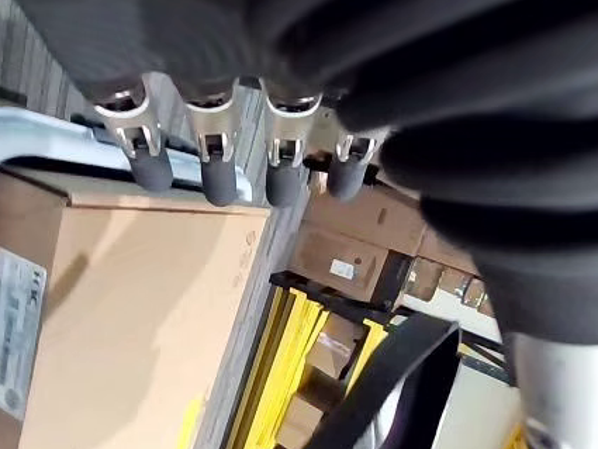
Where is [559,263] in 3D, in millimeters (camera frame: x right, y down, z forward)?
(34, 6, 62)

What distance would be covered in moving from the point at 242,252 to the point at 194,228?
0.417ft

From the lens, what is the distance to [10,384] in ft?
0.84

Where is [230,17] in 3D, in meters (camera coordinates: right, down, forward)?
(-0.010, -0.030, 0.069)

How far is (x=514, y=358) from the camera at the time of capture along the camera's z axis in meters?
0.09

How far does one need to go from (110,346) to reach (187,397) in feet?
0.69

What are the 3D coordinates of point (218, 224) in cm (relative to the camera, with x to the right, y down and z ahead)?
(-7.4, 0.1, 40.6)

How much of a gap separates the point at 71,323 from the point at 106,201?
83mm

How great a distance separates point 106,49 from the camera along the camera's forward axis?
8.4 cm

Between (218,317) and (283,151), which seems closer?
(283,151)

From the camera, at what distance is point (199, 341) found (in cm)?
46.4

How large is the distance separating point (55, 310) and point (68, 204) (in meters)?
0.07

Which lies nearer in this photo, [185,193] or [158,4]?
[158,4]

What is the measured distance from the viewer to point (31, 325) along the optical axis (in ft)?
0.82

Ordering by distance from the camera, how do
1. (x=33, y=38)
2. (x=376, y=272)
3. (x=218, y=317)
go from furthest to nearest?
(x=376, y=272), (x=33, y=38), (x=218, y=317)

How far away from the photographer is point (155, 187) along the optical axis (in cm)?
16.8

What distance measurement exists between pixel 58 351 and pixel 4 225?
0.09 m

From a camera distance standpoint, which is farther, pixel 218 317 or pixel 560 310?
pixel 218 317

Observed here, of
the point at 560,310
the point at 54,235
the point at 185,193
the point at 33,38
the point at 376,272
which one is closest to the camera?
the point at 560,310

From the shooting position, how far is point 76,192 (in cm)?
24.7

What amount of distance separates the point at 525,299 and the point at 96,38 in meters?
0.08

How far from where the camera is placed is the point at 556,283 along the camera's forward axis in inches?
2.55

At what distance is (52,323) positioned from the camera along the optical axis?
0.842 feet
